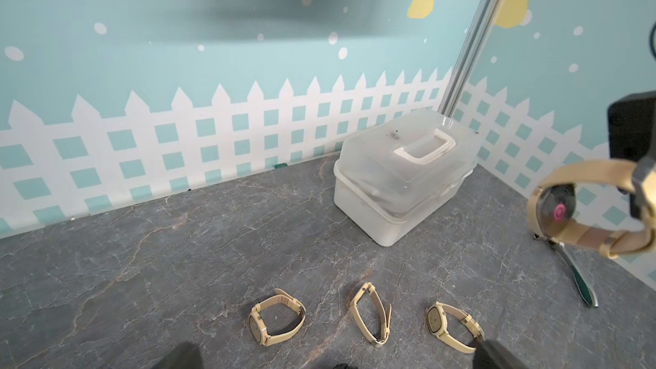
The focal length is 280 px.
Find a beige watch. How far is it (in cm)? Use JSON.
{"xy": [435, 316], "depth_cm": 38.0}
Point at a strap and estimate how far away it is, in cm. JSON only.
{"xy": [635, 177], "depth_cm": 12.9}
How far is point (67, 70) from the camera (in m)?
0.353
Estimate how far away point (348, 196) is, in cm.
48.8
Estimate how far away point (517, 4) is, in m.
0.657
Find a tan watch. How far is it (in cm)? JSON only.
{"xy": [280, 298], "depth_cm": 37.2}
